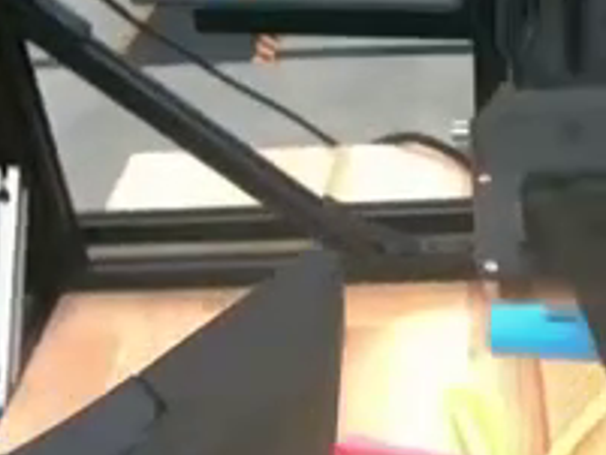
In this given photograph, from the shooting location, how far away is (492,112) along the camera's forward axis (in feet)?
0.83

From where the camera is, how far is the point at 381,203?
751 millimetres

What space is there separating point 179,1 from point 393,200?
0.38m

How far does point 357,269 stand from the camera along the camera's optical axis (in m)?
0.70

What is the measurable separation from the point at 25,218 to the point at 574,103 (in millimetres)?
513

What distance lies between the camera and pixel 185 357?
7.9 cm

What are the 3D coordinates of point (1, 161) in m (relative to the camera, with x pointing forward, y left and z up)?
(0.673, 0.195, 0.046)

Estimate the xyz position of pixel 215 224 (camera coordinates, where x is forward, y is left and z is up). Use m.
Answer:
(0.758, 0.063, 0.004)

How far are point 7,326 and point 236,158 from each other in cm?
18.1

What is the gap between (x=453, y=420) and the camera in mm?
591

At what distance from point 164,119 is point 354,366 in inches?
7.88

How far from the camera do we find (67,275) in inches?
28.95

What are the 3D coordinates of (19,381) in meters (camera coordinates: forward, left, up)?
(0.673, 0.179, -0.097)

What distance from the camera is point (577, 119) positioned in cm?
24.1

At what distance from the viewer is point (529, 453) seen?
56.4 centimetres

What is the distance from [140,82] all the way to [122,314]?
173mm

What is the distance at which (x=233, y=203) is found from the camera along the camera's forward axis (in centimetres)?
79.3

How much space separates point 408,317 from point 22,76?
29.6 centimetres
